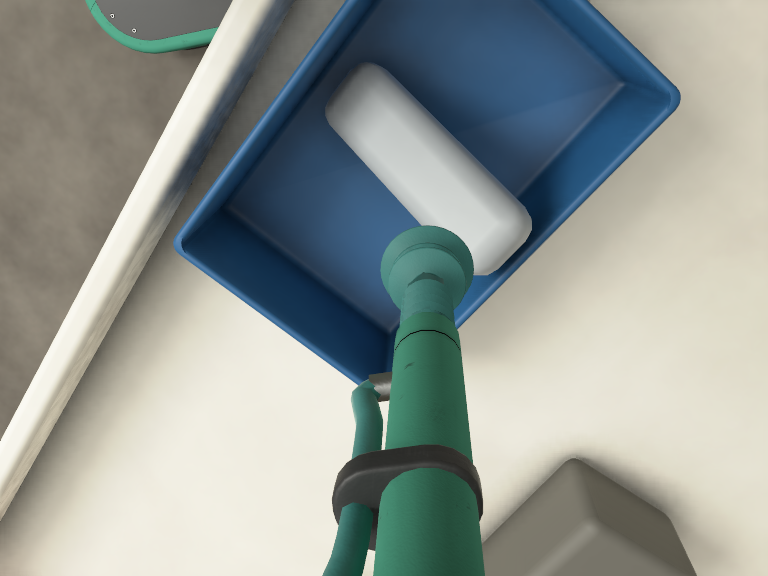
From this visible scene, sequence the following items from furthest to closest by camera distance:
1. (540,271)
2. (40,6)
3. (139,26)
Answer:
(40,6), (139,26), (540,271)

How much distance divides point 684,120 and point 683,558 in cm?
46.7

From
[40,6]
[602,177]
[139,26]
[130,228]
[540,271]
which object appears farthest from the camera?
[40,6]

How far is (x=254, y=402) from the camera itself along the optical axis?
0.77 m

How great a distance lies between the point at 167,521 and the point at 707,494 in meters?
0.68

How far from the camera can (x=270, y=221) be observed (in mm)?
673

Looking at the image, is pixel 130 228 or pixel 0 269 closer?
pixel 130 228

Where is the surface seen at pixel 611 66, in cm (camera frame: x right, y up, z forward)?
(20.5, 20.0, 58.7)

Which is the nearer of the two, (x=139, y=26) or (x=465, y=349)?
(x=465, y=349)

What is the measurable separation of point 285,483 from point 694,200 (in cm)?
56.9

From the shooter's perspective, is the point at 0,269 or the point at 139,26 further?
the point at 0,269

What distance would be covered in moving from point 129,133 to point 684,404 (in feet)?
4.08

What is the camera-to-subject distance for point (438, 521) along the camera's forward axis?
0.10 m

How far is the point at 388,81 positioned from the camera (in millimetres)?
556

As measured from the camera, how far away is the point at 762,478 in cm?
76.7

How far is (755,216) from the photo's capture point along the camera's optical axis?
0.65 meters

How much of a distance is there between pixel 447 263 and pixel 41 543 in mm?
899

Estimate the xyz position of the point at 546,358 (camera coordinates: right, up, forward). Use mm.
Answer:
(180, -78, 723)

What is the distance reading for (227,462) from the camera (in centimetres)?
80.8

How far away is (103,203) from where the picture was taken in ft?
4.97

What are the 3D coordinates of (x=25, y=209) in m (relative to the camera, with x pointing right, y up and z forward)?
(-0.843, 0.185, 1.533)

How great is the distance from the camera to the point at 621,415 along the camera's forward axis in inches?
29.36

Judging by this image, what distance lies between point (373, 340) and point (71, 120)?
1109mm
